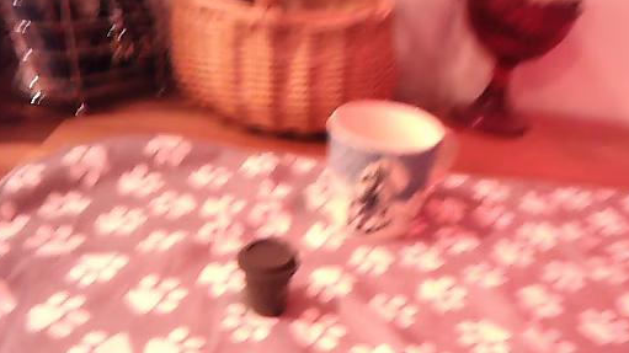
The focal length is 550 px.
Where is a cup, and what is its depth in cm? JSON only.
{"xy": [392, 151], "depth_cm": 37.5}
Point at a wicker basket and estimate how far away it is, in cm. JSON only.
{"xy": [271, 53], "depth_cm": 48.5}
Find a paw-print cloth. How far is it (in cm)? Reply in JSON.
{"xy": [585, 319], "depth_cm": 37.9}
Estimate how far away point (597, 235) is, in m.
0.471
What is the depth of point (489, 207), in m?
0.487
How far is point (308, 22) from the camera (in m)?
0.472
